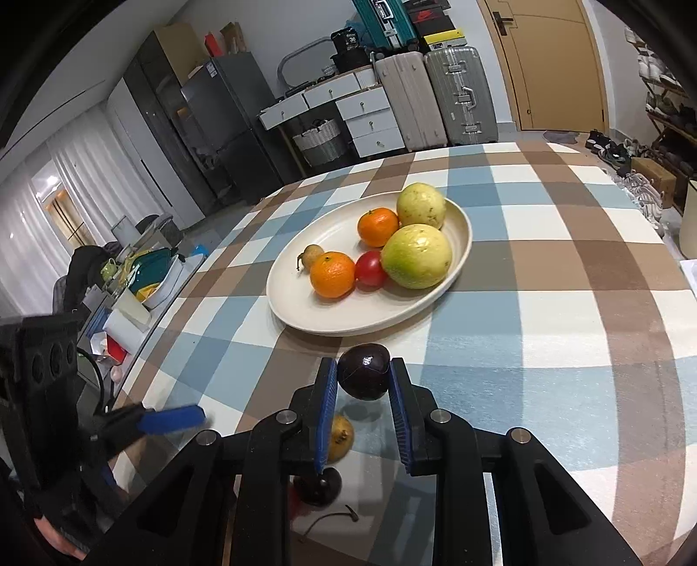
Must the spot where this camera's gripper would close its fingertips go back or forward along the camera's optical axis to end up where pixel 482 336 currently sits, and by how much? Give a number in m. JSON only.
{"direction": "forward", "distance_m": 0.037}

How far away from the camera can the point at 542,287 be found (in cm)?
17.1

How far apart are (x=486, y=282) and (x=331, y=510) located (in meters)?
0.19

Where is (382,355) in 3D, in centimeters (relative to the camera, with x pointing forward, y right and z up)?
(12.1, 1.0, -2.4)

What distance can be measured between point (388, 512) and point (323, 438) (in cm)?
8.2

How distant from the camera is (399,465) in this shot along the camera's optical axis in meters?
0.13

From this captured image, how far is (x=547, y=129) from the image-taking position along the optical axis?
1.42 m

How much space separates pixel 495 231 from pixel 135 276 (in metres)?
1.00

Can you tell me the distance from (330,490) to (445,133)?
185.8 centimetres

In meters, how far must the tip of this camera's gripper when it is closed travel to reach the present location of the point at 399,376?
0.03

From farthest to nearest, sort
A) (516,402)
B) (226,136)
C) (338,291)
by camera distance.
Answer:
(226,136) → (338,291) → (516,402)

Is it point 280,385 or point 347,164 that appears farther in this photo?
point 347,164

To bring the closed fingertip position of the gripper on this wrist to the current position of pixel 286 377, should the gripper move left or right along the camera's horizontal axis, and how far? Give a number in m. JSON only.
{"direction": "left", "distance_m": 0.061}

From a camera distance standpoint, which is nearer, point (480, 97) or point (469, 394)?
point (469, 394)

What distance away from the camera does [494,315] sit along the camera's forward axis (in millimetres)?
172

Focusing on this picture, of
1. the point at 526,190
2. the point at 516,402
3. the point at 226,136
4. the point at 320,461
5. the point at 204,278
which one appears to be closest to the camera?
the point at 320,461

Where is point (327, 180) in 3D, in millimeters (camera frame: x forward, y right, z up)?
(505, -68, 250)

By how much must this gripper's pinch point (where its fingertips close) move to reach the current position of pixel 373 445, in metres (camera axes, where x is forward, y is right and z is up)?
(0.014, 0.006, -0.049)

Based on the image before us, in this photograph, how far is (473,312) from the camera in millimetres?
181

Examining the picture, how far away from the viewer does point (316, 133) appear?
5.284 ft

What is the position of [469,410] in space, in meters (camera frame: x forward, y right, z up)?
(0.136, 0.063, -0.063)

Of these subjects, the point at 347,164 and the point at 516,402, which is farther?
the point at 347,164

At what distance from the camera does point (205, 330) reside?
0.29 m

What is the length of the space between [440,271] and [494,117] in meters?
1.70

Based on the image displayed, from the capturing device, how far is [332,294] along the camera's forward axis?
22.2cm

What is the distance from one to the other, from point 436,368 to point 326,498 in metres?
0.10

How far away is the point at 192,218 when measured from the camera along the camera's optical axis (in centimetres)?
266.1
